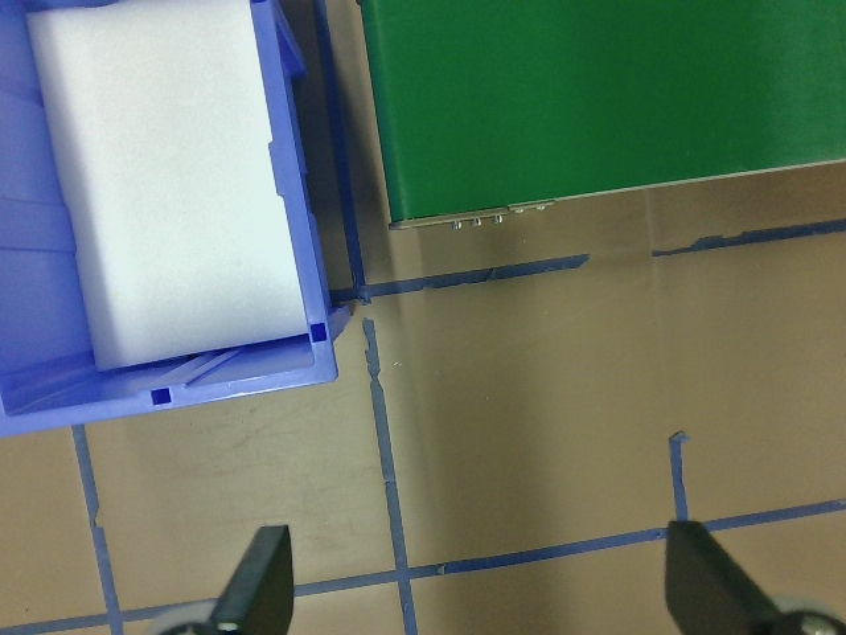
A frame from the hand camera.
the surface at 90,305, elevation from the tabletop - 4 centimeters
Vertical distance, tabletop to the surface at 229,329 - 4 centimeters
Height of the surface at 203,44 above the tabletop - 3 centimeters
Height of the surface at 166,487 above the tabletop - 0 centimeters
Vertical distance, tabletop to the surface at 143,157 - 3 centimeters
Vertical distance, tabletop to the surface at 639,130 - 7 centimeters
